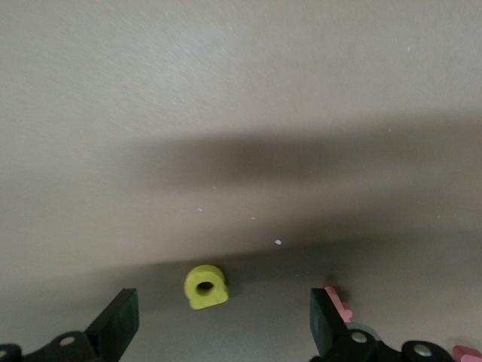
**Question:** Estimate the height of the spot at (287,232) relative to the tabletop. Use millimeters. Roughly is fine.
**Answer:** approximately 0 millimeters

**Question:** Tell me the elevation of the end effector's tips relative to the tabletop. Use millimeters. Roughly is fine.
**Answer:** approximately 23 millimeters

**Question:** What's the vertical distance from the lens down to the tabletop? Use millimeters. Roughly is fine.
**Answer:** approximately 169 millimeters

